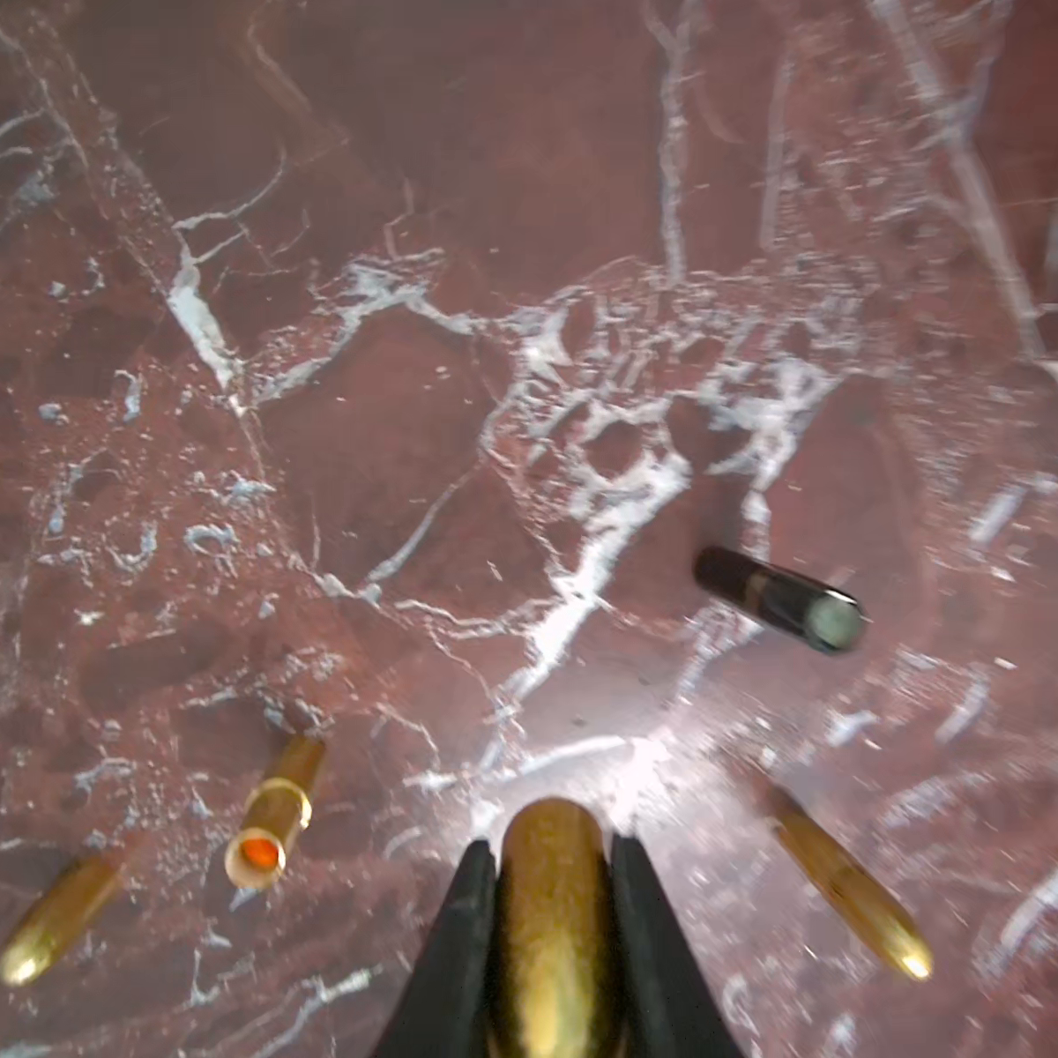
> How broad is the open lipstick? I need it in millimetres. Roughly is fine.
20
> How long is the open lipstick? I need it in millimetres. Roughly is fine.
57
